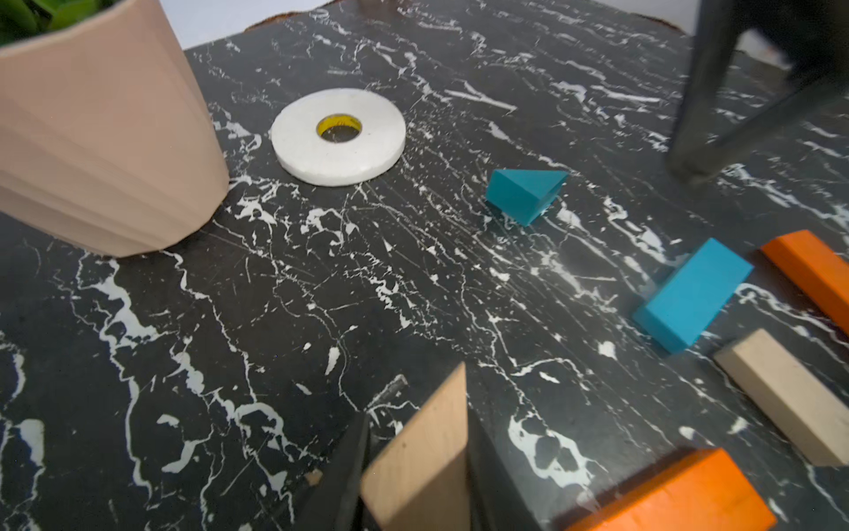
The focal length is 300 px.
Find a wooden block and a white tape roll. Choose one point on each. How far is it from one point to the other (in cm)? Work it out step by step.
Wooden block: at (756, 363), depth ≈ 16.6 cm
White tape roll: at (325, 163), depth ≈ 24.4 cm
Offset across the image ≈ 29.4 cm
Depth offset = 24.4 - 16.6 = 7.8 cm
Total distance = √(offset across the image² + depth offset²) = √(29.4² + 7.8²) = 30.4 cm
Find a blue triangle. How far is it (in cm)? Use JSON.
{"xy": [537, 181], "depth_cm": 21.3}
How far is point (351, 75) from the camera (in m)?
0.335
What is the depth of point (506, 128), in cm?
29.4
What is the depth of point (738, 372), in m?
0.172
